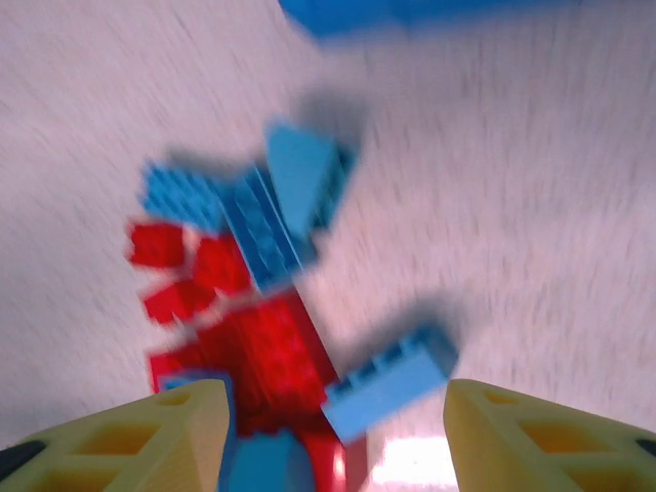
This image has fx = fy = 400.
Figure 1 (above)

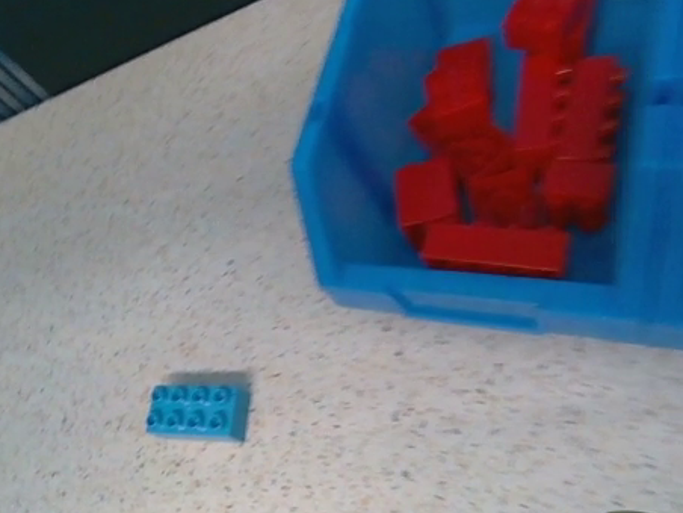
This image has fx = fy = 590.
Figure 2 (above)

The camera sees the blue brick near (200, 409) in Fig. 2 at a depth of 36 cm.
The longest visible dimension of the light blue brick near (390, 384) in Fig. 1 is 7 cm.
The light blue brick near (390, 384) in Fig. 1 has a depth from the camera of 18 cm.
